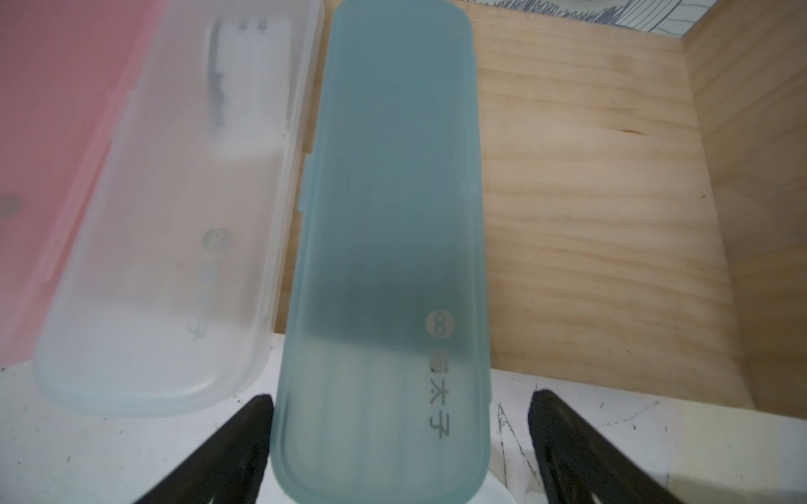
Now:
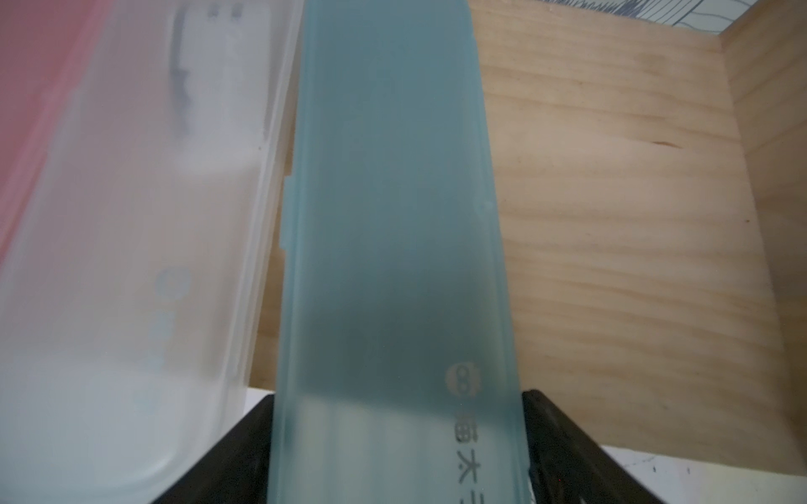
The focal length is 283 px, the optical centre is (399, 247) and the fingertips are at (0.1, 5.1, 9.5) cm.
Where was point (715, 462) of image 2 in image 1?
[672, 396]
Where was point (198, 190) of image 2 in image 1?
[233, 170]
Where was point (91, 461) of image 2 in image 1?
[152, 378]
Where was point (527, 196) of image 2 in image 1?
[509, 177]
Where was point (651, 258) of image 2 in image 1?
[618, 228]
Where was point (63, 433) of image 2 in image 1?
[131, 357]
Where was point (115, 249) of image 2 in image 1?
[167, 217]
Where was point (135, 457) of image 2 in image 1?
[185, 377]
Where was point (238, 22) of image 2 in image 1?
[264, 34]
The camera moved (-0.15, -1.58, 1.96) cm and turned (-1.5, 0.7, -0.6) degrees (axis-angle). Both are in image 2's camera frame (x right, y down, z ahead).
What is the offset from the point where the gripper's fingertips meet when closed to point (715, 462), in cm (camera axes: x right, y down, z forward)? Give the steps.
In image 1: (672, 396)
Lens distortion: small
With the camera's turn undone = (672, 396) rotated by (1.5, -0.7, 0.6) degrees = (660, 388)
Disparity in y = 388 - 462 = -74 px
Pixels from centre = 388 - 247 = 141 px
Depth = (focal length * move down - pixels from centre * move ahead) / disparity = (283 * (-1.58) - 141 * 1.96) / (-74) = (-447.14 - 276.36) / (-74) = -723.5 / (-74) = 9.8 cm
Right of the camera ≈ 10.9 cm
Down from the camera ≈ 6.9 cm
Offset = (right, down, depth) - fingertips = (10.9, 6.9, 9.8) - (0.1, 5.1, 9.5) = (10.8, 1.8, 0.3) cm
Between the fingers? no
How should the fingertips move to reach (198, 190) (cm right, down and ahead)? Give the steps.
In image 1: (233, 170)
Lens distortion: small
With the camera's turn undone = (233, 170) rotated by (1.5, -0.7, 0.6) degrees = (228, 160)
Disparity in x = 228 - 198 = 30 px
Pixels from centre = 228 - 399 = -171 px
Depth = (focal length * move right - pixels from centre * move ahead) / disparity = (283 * (-0.15) - (-171) * 1.96) / 30 = (-42.45 - (-335.16)) / 30 = 292.71 / 30 = 9.8 cm
Right of the camera ≈ -6.9 cm
Down from the camera ≈ -1.8 cm
Offset = (right, down, depth) - fingertips = (-6.9, -1.8, 9.8) - (0.1, 5.1, 9.5) = (-7.0, -6.9, 0.3) cm
Between the fingers? no
